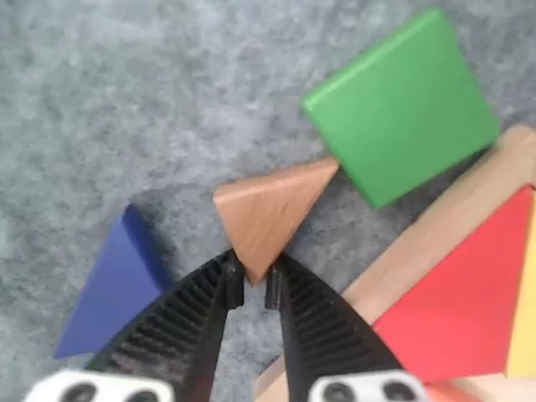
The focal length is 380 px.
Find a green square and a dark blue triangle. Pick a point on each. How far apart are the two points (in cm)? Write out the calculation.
Green square: at (400, 115), depth ~ 8.8 cm
Dark blue triangle: at (129, 276), depth ~ 10.8 cm
Difference across the image ~ 8.2 cm
Depth difference = 10.8 - 8.8 = 2.0 cm
Straight-line distance = sqrt(difference across the image**2 + depth difference**2) = sqrt(8.2**2 + 2.0**2) = 8.4 cm
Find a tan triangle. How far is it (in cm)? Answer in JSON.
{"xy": [261, 209], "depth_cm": 9.4}
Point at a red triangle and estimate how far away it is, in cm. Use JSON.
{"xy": [447, 330], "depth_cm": 11.8}
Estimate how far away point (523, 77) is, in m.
0.094
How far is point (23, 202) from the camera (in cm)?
11.0
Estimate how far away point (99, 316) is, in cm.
11.5
